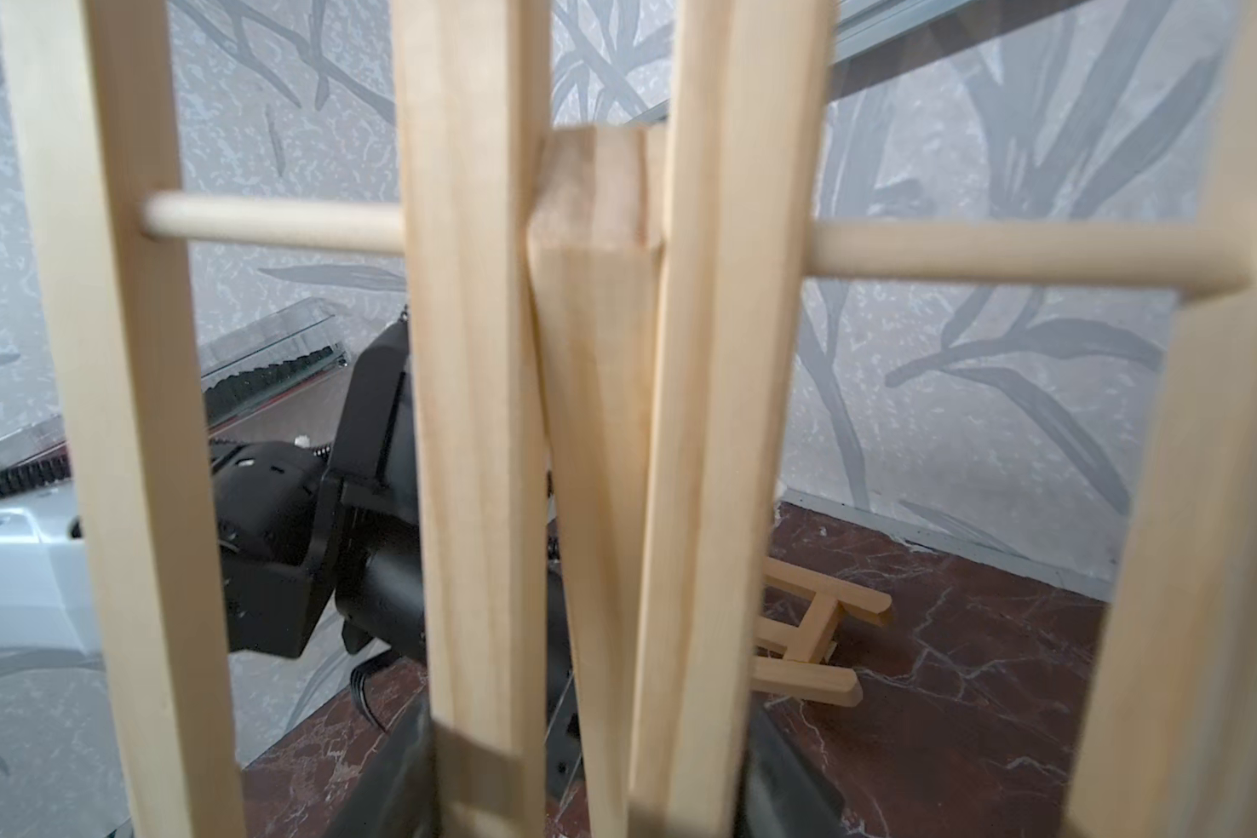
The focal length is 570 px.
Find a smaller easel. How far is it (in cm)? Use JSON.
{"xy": [797, 674], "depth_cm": 40.1}
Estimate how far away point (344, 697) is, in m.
0.671
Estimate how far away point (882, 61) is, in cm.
37.1
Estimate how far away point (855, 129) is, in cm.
40.8
